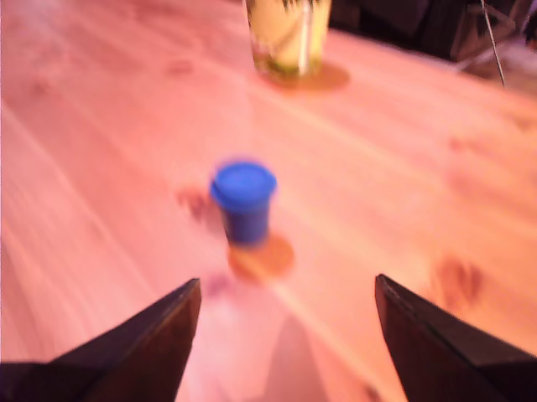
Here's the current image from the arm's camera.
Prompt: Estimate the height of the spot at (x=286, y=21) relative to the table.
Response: 0.055 metres

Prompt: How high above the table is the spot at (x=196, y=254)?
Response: 0.000 metres

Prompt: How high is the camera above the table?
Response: 0.163 metres

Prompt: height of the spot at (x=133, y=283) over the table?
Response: 0.000 metres

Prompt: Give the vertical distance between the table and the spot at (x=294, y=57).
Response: 0.022 metres

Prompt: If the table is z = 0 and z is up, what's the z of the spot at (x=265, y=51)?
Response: 0.026 metres

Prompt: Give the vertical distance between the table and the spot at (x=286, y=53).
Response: 0.027 metres

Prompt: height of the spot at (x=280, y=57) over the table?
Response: 0.022 metres

